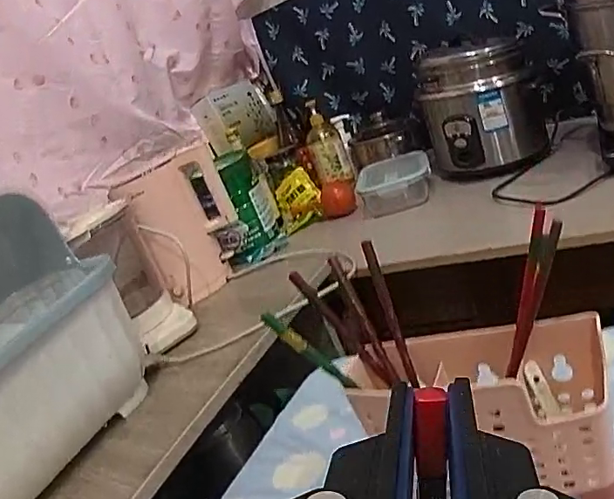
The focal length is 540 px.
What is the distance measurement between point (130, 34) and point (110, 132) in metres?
0.245

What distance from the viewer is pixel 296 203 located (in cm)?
122.8

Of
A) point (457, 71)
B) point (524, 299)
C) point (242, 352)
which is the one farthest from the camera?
point (457, 71)

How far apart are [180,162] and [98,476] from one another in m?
0.531

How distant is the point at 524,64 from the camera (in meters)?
0.987

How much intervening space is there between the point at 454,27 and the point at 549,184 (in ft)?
1.714

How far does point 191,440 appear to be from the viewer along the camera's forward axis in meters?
0.580

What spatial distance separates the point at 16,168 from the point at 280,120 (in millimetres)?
693

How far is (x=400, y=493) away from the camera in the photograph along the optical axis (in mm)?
80

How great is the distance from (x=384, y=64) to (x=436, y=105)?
1.214 ft

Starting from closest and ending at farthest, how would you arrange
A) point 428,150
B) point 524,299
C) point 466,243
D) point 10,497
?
1. point 524,299
2. point 10,497
3. point 466,243
4. point 428,150

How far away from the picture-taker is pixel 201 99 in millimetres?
1325

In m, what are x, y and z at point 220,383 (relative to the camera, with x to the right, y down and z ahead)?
(-0.111, 0.161, 0.648)

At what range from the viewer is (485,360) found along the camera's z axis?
389 mm

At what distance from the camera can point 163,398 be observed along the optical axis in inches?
26.22

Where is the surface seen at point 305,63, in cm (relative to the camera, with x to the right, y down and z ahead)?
(-1.9, -50.7, 142.9)

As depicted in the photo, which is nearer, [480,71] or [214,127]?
[480,71]

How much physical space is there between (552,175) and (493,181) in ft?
0.410

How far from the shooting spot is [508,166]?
39.50 inches

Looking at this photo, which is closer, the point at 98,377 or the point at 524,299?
the point at 524,299

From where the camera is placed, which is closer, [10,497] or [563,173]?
[10,497]

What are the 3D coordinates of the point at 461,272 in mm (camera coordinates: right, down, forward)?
(273, 41, 930)

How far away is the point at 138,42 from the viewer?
111.5 centimetres
